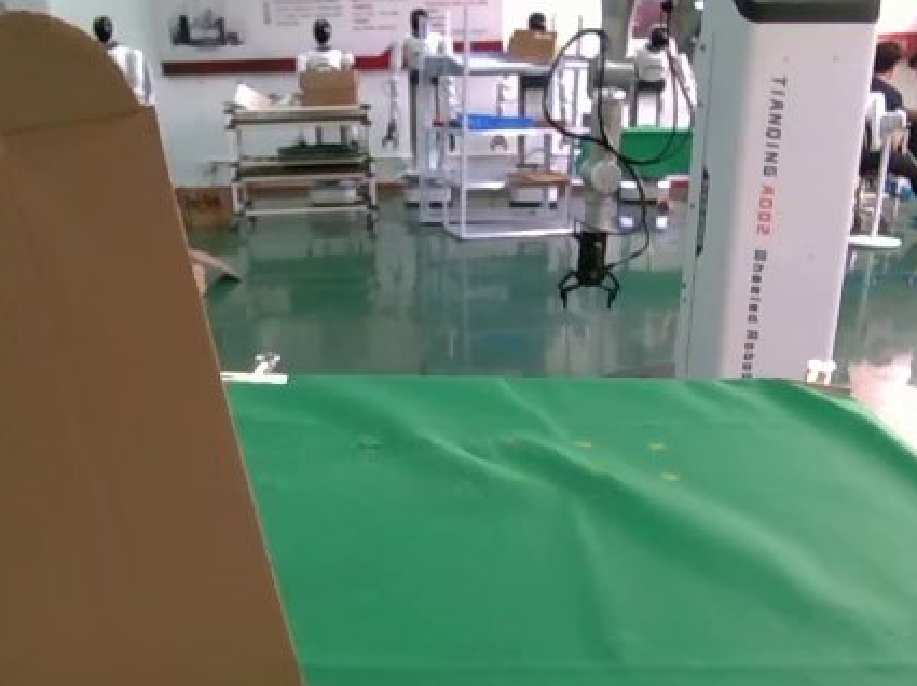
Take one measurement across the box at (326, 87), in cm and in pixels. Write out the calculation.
True size ≈ 37.7 cm
Endpoints: (300, 87), (357, 87)
Apparent size = 357 − 300 = 57 px
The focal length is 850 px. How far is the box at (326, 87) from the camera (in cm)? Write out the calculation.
Distance = focal length × true size / apparent size = 850 × 37.7 / 57 = 562.2 cm
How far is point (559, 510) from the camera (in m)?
0.599
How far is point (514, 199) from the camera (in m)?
5.774
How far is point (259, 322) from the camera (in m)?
3.812
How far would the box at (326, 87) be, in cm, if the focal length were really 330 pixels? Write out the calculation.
Distance = focal length × true size / apparent size = 330 × 37.7 / 57 = 218.3 cm
